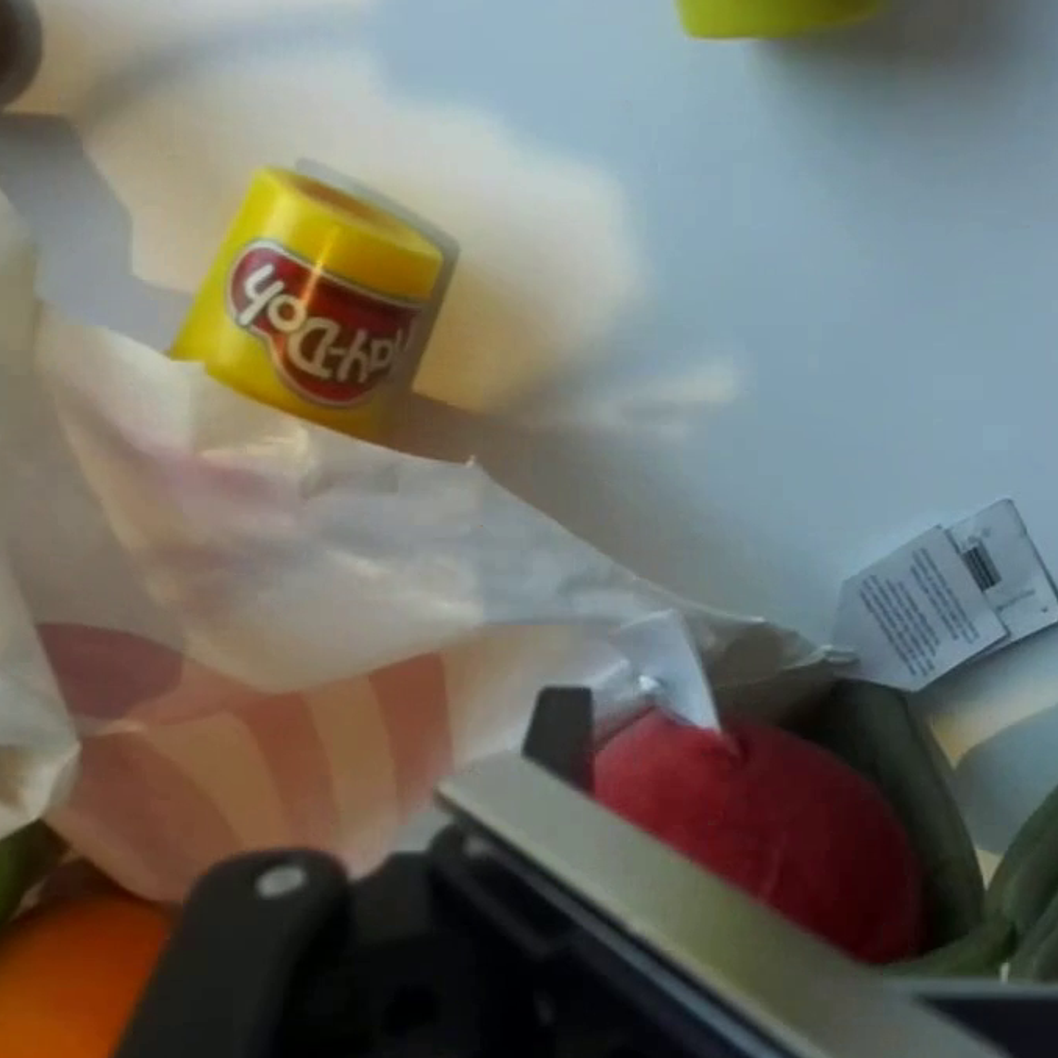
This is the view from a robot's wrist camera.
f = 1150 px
From this vantage point, how far off is the white bag?
roughly 0.223 metres
The paper tag at (915, 614) less wide than 0.02 metres?
no
How far from the camera would you say the paper tag at (915, 614) is?
roughly 0.269 metres
